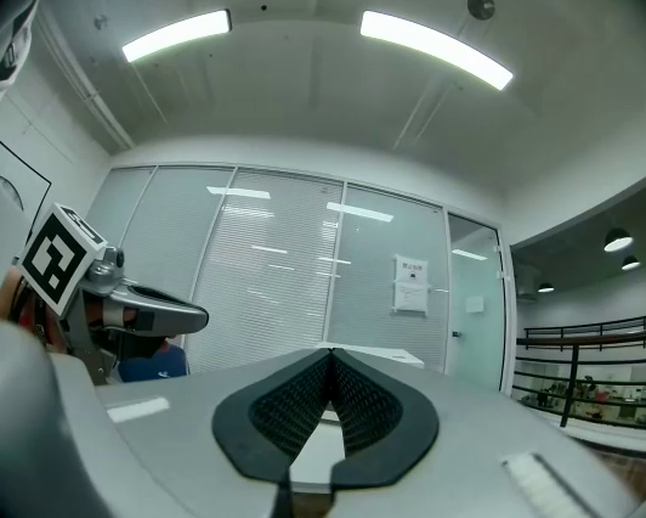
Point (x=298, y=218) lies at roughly 5.0 feet from the camera.
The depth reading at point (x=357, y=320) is 4.4 feet.
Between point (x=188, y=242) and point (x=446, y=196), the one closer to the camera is point (x=188, y=242).
